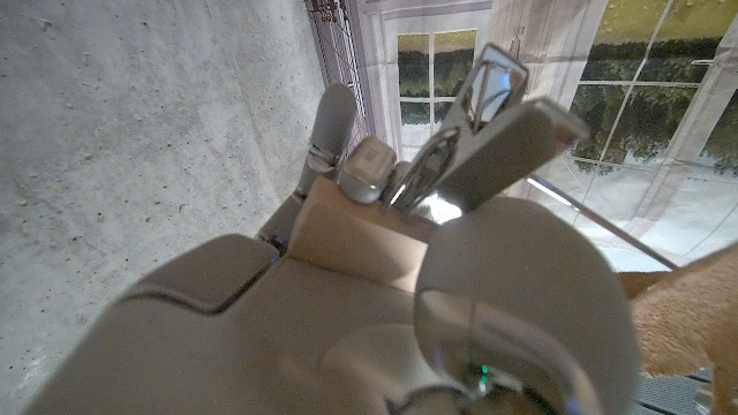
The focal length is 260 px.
Question: Determine whether the spot at pixel <211, 206> is positioned at a distance of less than 30 centimeters from the camera. True or false?
Answer: False

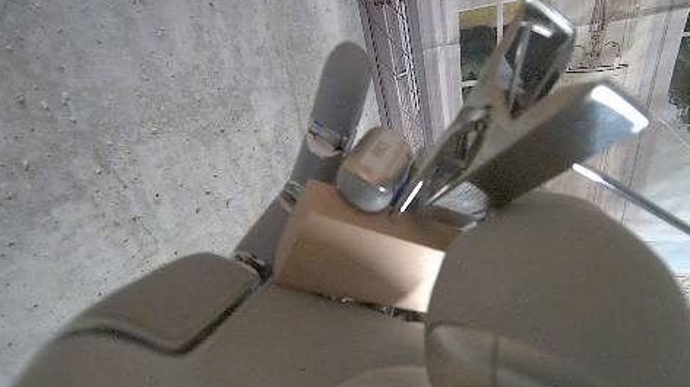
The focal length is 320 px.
Question: Determine whether the spot at pixel <623, 151> is positioned at a distance of less than 100 centimeters from the camera. True or false?
Answer: True

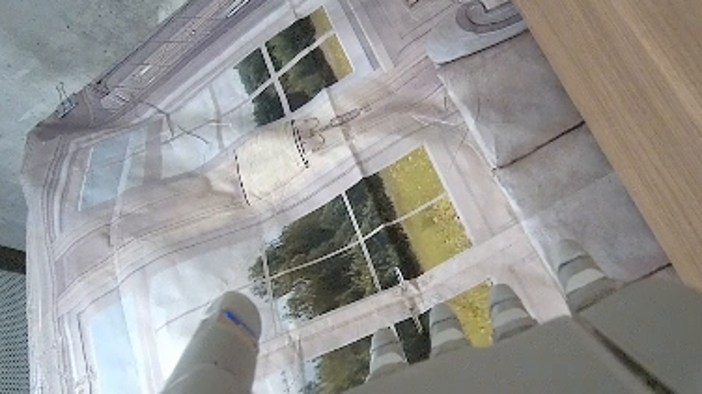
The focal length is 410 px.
Question: Determine whether the spot at pixel <180, 217> is positioned at a distance of less than 100 centimeters from the camera. True or false?
Answer: True

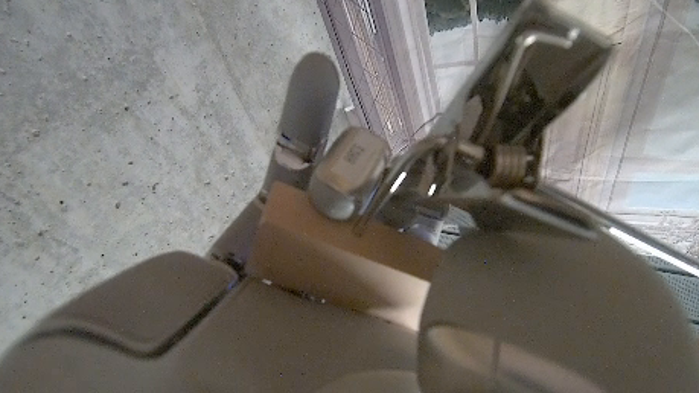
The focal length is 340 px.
Question: Determine whether the spot at pixel <79, 284> is positioned at a distance of less than 29 centimeters from the camera. True or false?
Answer: False

